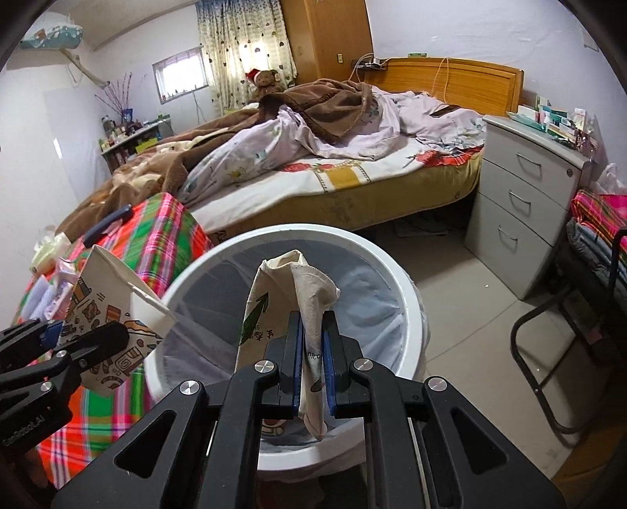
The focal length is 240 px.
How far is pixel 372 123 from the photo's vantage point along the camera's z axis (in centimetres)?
83.8

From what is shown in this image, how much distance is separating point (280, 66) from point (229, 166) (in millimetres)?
2219

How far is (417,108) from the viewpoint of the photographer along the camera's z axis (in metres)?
0.92

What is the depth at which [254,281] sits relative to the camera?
12.7 cm

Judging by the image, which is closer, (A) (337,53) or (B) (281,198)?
(B) (281,198)

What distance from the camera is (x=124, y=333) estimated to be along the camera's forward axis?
0.11 meters

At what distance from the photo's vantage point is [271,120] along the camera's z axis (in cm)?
74.9

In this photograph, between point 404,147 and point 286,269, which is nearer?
point 286,269

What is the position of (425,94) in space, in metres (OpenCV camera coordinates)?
(0.708, -0.989, 1.061)

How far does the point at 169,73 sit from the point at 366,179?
269.2 centimetres

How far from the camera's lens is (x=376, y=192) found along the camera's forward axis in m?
0.66

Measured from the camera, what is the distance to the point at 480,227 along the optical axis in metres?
0.77

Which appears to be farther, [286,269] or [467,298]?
[467,298]

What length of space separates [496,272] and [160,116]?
122.14 inches

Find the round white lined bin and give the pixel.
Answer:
(408,298)

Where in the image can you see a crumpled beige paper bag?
[289, 306]

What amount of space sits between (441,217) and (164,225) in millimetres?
1110

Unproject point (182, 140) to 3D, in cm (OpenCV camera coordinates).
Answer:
(-81.0, -77.6, 128.1)

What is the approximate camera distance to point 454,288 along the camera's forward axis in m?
0.76
